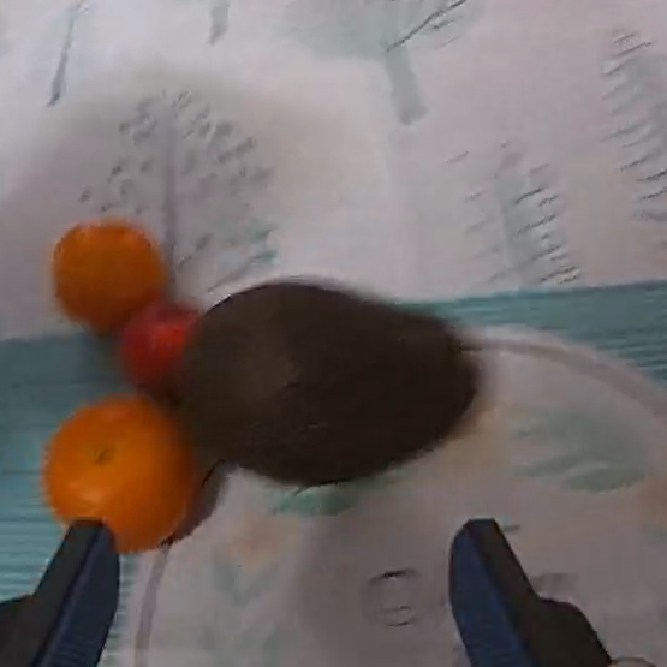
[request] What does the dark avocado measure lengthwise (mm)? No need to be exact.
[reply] 77
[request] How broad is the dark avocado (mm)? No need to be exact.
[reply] 53
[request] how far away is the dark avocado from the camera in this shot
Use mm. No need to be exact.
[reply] 184
